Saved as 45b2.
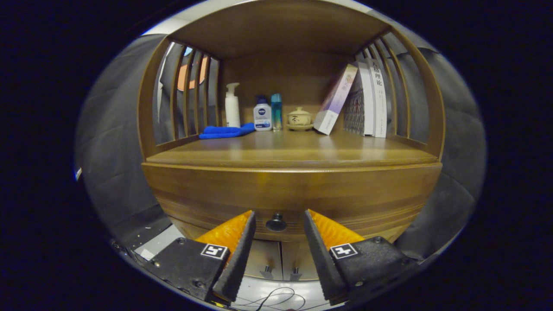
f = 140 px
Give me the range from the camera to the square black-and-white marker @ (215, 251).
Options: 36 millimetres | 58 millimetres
58 millimetres
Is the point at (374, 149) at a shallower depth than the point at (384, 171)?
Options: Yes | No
No
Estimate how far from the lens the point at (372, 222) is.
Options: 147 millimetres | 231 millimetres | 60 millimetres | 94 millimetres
147 millimetres
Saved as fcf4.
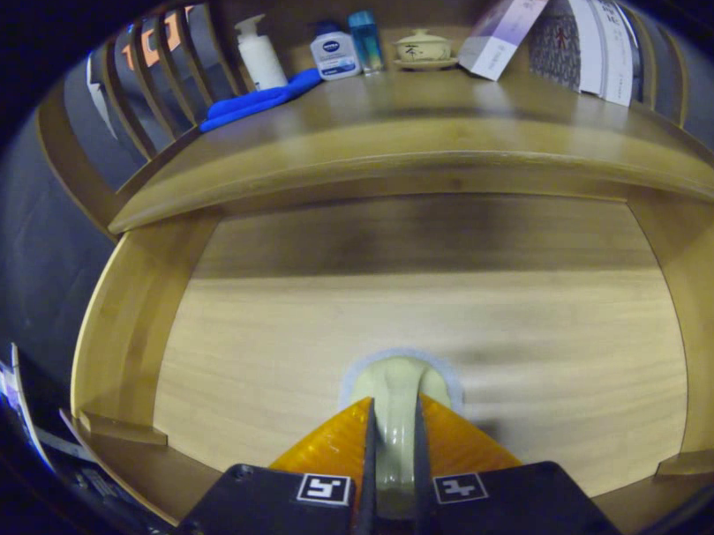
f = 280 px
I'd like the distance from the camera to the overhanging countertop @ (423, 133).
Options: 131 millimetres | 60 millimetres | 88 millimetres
131 millimetres
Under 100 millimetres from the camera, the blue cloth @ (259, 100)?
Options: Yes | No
No
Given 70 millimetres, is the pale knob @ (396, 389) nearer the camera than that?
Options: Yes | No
No
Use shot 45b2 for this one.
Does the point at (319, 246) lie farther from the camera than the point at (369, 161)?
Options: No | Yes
No
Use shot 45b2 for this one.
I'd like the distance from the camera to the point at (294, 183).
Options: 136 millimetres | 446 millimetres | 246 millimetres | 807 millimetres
136 millimetres
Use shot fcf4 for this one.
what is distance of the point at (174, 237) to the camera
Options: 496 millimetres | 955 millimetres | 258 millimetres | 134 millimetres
258 millimetres
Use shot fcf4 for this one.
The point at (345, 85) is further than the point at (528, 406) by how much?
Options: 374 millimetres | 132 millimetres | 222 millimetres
132 millimetres
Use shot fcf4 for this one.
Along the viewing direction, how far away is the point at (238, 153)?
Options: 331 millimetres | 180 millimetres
180 millimetres
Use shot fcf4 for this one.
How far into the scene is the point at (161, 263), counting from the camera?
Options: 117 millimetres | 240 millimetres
240 millimetres
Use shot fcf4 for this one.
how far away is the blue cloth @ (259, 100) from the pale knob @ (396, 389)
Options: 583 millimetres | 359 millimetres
359 millimetres
